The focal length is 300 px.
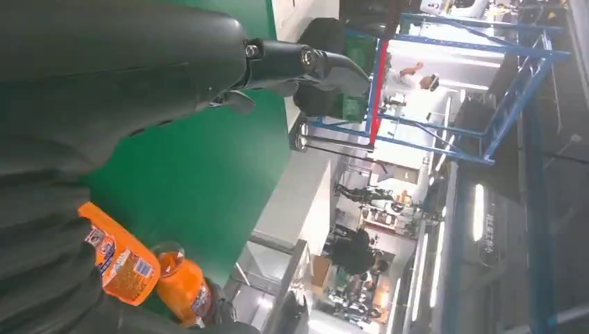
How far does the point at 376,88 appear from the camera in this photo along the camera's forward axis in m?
2.351
